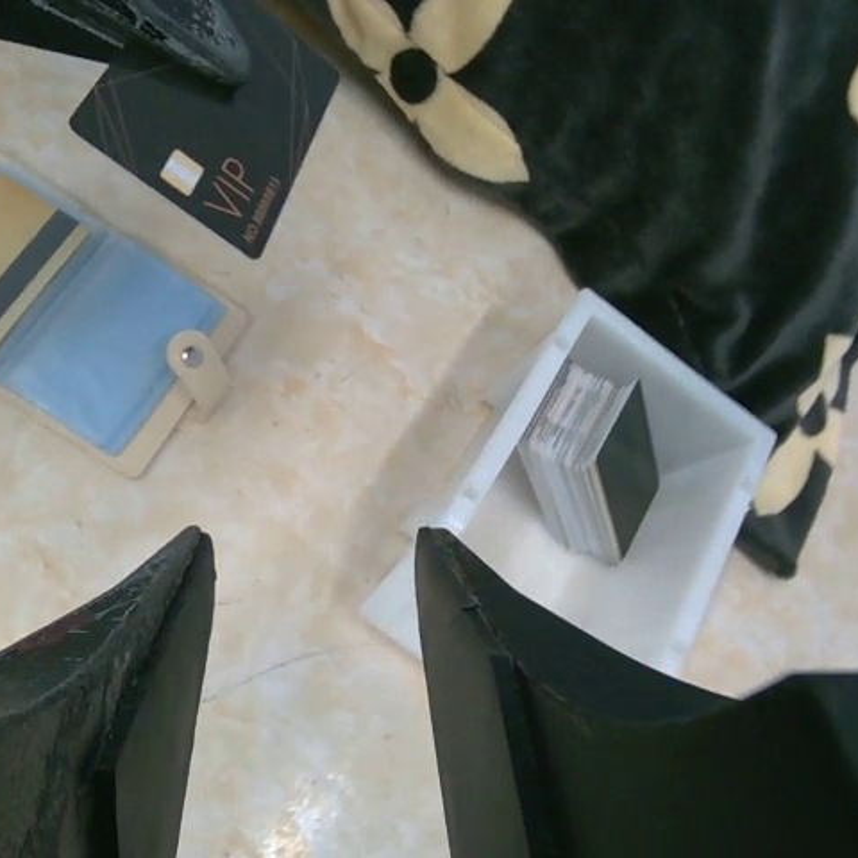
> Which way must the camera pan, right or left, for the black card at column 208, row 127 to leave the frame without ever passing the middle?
right
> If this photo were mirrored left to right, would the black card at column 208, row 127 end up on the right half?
yes
